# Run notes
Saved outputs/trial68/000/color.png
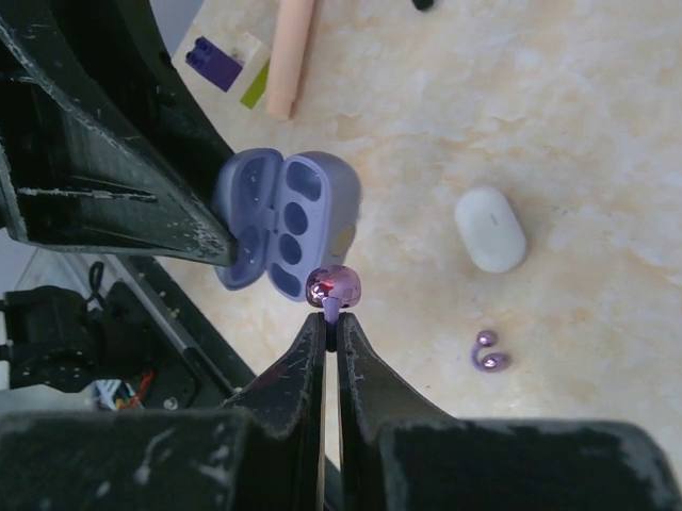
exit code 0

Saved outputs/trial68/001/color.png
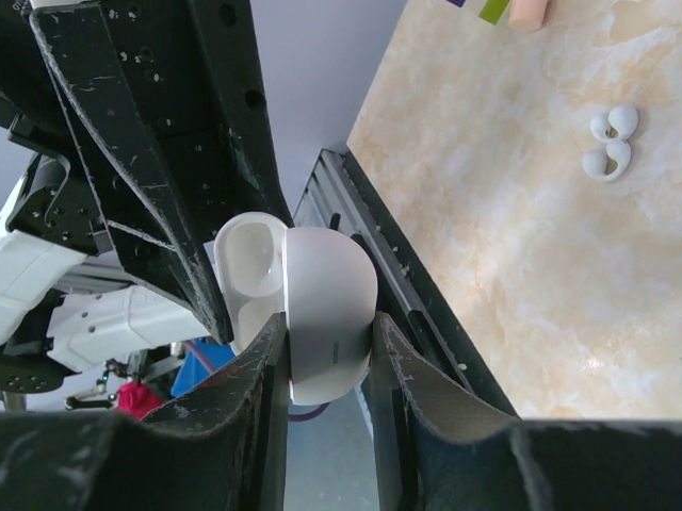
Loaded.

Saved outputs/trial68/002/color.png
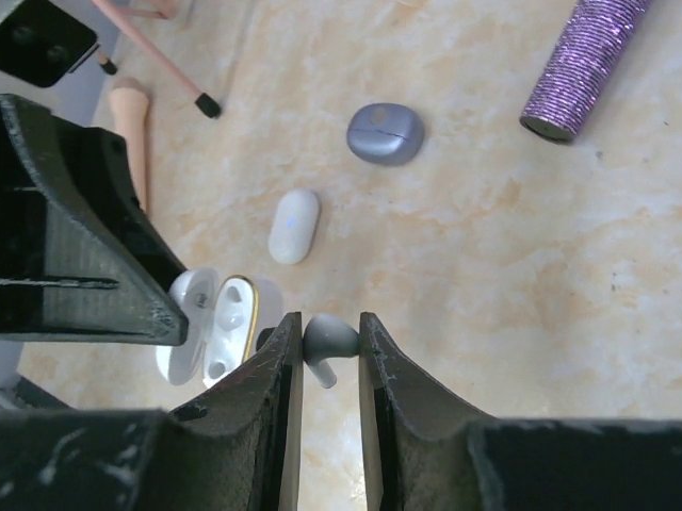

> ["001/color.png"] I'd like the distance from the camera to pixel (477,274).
About 37.8 cm
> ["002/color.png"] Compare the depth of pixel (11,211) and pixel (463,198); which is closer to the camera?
Pixel (11,211)
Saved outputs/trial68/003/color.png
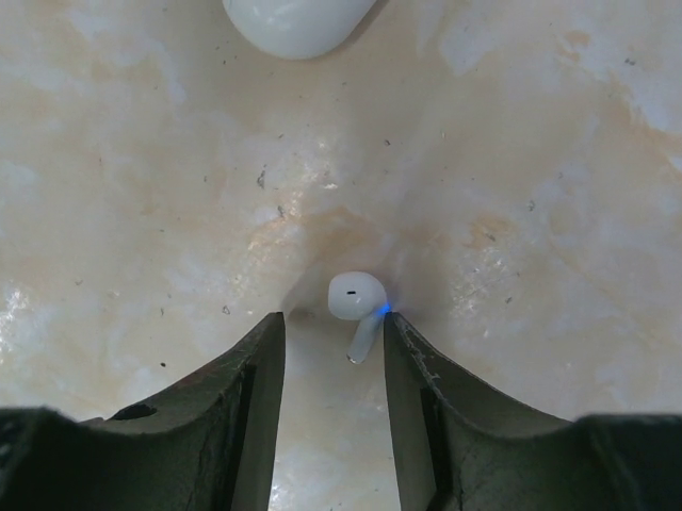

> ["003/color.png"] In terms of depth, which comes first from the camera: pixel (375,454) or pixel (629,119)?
Pixel (629,119)
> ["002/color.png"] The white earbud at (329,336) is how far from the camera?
About 13.6 cm
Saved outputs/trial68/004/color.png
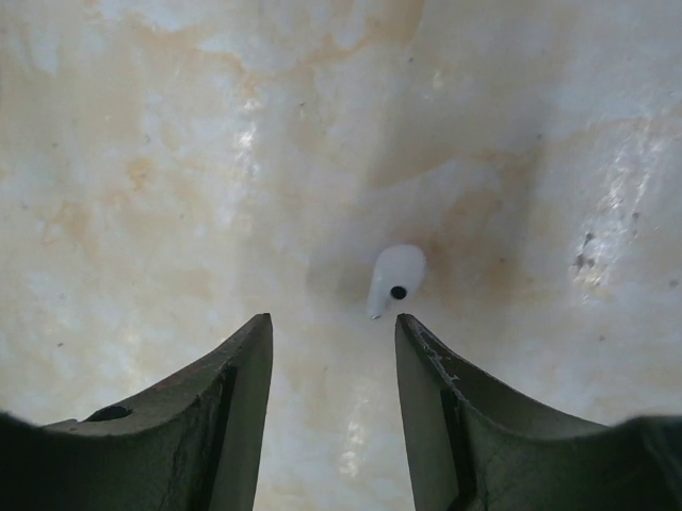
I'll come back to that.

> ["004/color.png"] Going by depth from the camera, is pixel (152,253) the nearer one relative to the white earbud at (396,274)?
No
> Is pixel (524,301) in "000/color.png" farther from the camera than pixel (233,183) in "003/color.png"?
Yes
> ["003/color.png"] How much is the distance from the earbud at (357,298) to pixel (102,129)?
About 9.8 cm
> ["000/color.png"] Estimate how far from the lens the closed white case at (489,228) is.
About 32.6 cm
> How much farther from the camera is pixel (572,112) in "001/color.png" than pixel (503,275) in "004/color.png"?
17.4 cm
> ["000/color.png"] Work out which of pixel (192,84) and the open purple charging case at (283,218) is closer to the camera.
The open purple charging case at (283,218)
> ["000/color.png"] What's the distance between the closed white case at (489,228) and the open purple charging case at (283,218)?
About 19.3 cm
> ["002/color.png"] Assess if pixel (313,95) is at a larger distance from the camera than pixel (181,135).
No
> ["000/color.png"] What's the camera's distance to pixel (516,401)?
About 31.6 cm
